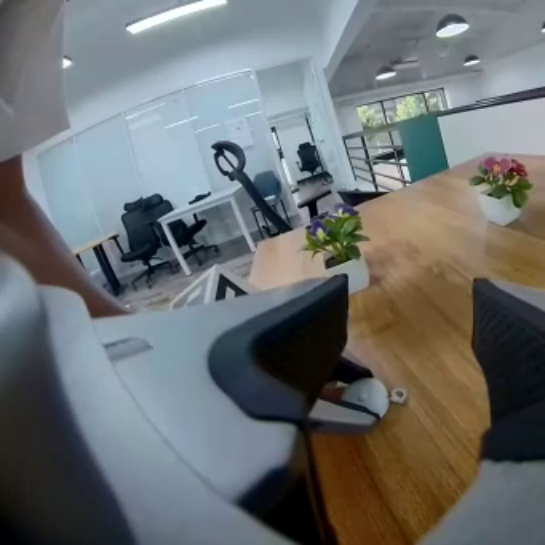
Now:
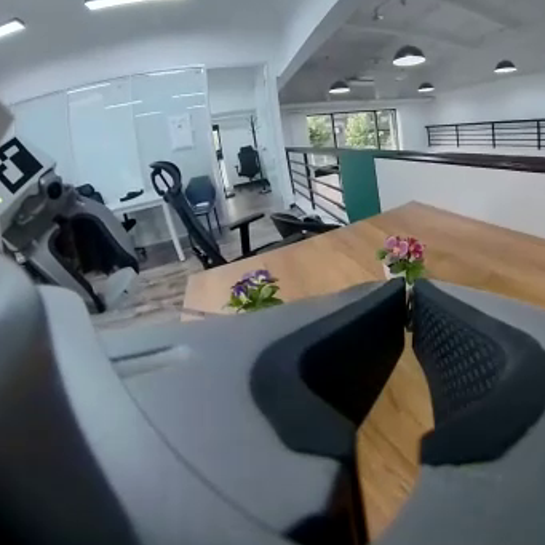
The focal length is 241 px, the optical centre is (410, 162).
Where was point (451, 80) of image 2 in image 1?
[497, 48]
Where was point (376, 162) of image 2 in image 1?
[439, 120]
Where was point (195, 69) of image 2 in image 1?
[245, 73]
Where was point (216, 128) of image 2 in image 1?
[274, 130]
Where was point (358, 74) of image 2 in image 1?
[402, 56]
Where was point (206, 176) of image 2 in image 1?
[270, 171]
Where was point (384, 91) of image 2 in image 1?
[430, 70]
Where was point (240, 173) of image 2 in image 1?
[301, 168]
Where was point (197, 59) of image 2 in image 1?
[245, 64]
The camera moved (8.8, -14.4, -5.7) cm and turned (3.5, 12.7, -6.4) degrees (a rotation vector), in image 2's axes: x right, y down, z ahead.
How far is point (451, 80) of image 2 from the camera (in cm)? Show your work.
In image 1: (497, 48)
Lens distortion: too large to triangulate
Estimated depth: about 640.9 cm
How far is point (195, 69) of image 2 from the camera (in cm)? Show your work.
In image 1: (245, 73)
Lens distortion: too large to triangulate
Estimated depth: about 259.2 cm
